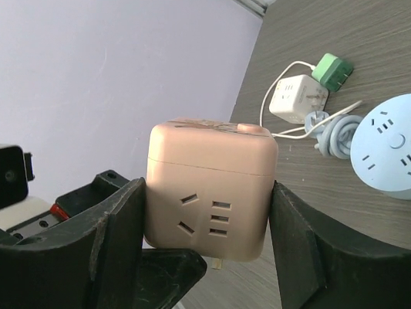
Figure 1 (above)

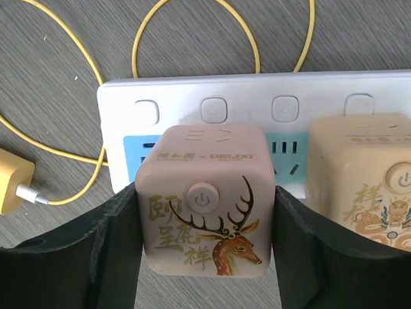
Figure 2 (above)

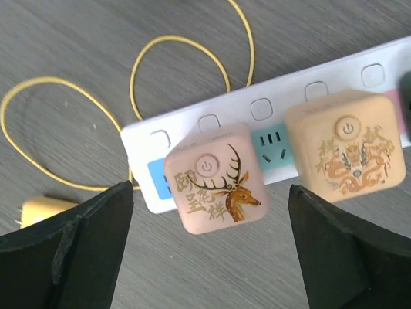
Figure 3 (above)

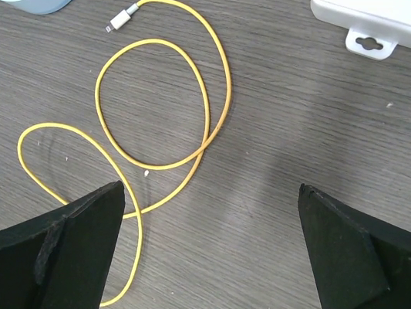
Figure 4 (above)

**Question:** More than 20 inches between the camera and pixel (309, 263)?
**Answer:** no

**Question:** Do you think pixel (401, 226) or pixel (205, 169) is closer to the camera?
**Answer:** Pixel (401, 226) is closer.

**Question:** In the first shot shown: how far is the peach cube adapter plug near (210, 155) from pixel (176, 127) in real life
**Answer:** My estimate is 0.8 inches.

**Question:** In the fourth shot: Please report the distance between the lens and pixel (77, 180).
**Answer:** 10.3 inches from the camera.

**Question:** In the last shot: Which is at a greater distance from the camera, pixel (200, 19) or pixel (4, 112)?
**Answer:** Pixel (4, 112) is the more distant one.

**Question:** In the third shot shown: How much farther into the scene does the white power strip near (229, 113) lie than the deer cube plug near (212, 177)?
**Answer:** 1.9 inches behind.

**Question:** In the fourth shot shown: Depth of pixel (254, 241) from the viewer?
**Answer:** It's about 8.3 inches away.

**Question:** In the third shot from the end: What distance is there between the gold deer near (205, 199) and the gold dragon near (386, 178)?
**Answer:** I'd say 2.8 inches.

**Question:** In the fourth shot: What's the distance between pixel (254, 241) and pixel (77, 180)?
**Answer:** Close to 6.2 inches.

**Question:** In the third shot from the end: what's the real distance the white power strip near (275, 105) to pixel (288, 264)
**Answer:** About 3.8 inches apart.

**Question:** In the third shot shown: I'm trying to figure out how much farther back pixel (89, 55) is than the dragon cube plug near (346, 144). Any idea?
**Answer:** Pixel (89, 55) sits 4.2 inches further back.

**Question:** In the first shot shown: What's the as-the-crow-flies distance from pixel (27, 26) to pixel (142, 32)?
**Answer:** That's roughly 8.8 inches.

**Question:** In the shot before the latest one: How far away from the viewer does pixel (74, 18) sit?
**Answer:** About 10.7 inches from the camera.

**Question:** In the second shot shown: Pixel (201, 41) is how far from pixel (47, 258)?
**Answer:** I'd say 7.0 inches.

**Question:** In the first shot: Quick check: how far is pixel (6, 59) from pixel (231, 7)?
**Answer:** Around 20.5 inches, point to point.

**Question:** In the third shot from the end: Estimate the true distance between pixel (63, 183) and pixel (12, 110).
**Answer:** About 2.6 inches, straight-line.

